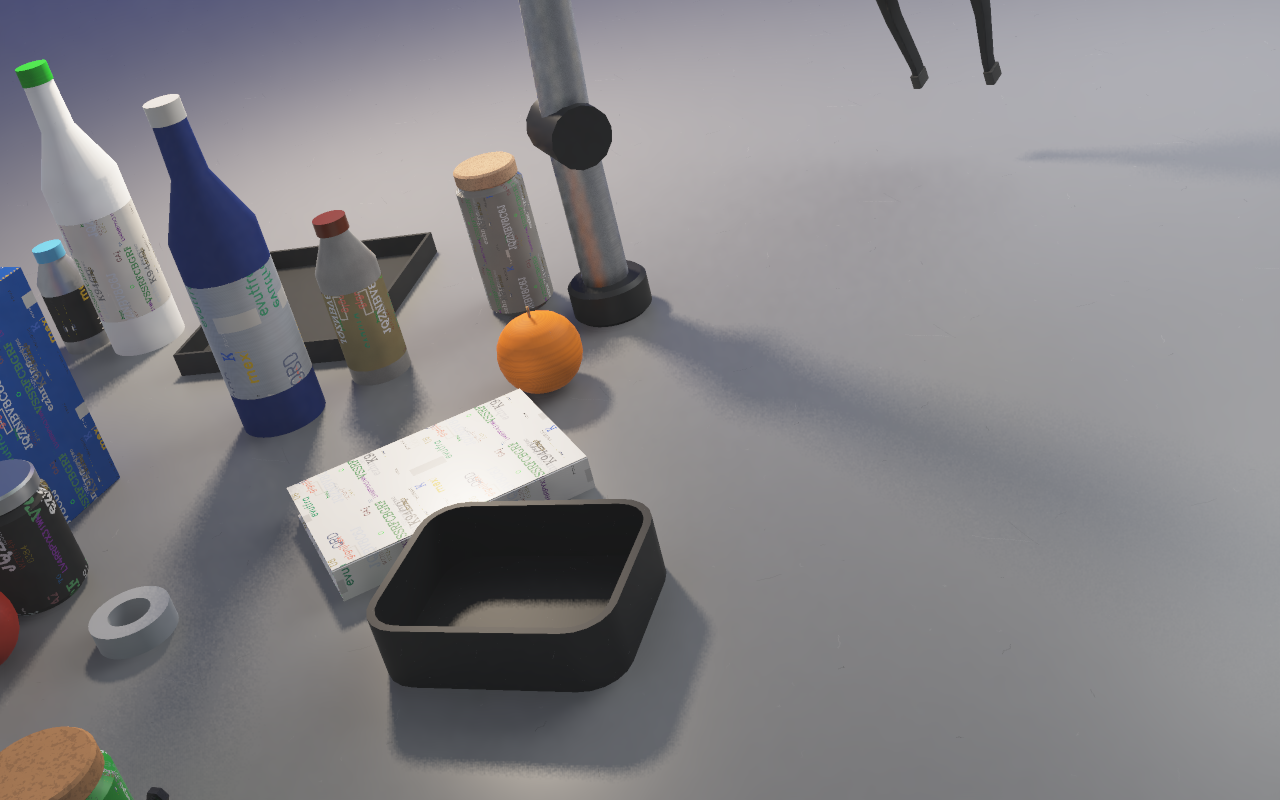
The camera is separated from the jar at (503, 233) by 1.35 m.
From the lens, the bottle at (358, 303) is about 1.29 m away.
Subtracting the depth of the spot at pixel (62, 395) from that of the spot at pixel (778, 70) gives 0.62 m.
The spot at pixel (459, 111) has a depth from the camera of 1.98 m.
